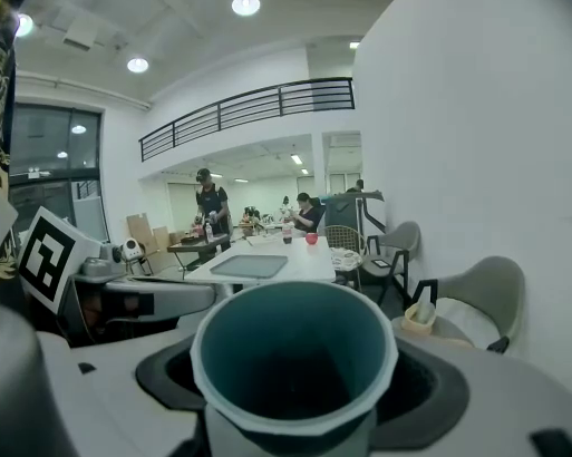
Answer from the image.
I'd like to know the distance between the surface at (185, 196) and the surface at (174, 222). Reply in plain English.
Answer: The distance of the surface at (185, 196) from the surface at (174, 222) is about 121.9 centimetres.
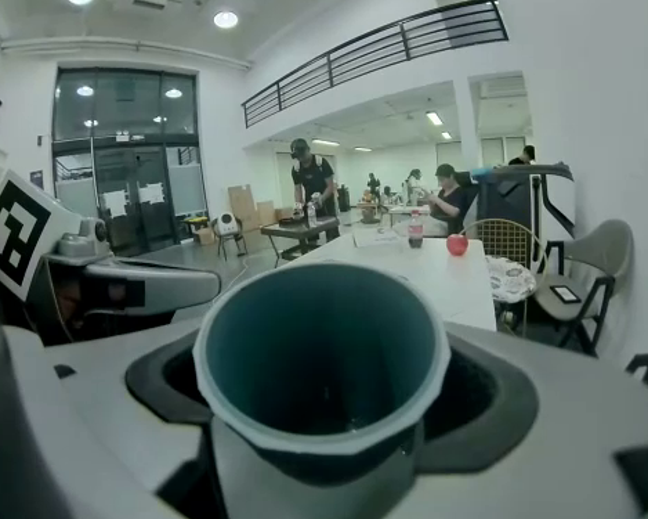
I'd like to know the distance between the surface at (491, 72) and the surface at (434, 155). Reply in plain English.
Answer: The distance of the surface at (491, 72) from the surface at (434, 155) is about 361.8 centimetres.
